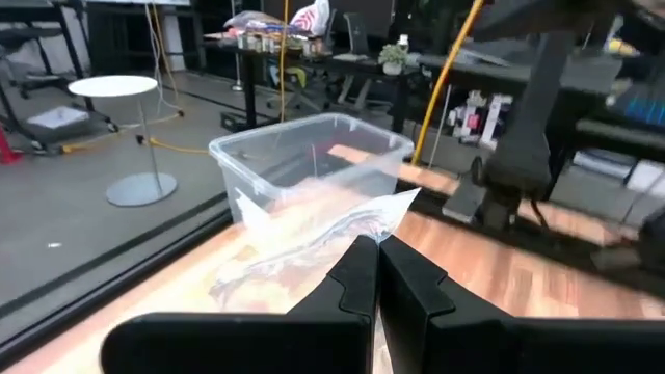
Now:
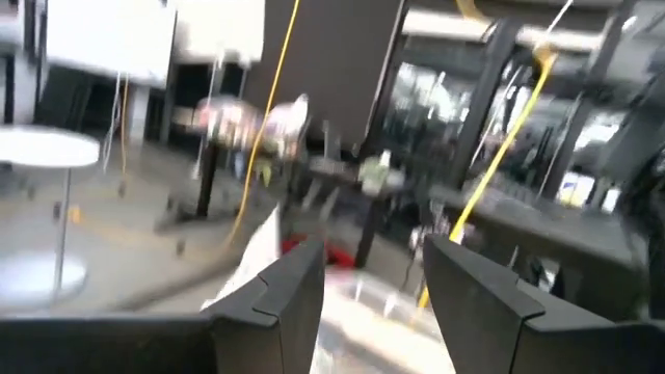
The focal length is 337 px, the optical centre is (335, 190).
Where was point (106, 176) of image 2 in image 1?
[165, 104]
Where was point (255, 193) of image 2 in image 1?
[293, 97]
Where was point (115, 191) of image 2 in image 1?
[177, 116]
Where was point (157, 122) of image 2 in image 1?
[192, 47]
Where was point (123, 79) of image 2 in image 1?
[150, 6]
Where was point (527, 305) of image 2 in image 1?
on the gripper
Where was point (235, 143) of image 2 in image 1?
[264, 47]
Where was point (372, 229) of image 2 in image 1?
[402, 113]
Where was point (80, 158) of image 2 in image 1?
[144, 88]
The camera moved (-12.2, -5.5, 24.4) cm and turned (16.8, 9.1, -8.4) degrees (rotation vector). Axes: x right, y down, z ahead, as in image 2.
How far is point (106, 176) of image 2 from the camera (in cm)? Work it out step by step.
Match in image 1: (165, 104)
Lens distortion: small
Without the rotation = (165, 104) rotated by (-16.8, -9.1, 8.4) degrees = (109, 172)
Disparity in y = 172 − 176 = -4 px, too small to triangulate
Estimated depth ≈ 326.0 cm
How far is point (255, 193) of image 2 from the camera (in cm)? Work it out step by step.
Match in image 1: (293, 97)
Lens distortion: small
Without the rotation = (293, 97) rotated by (-16.8, -9.1, 8.4) degrees = (247, 188)
Disparity in x = 247 − 255 = -8 px, too small to triangulate
Estimated depth ≈ 341.0 cm
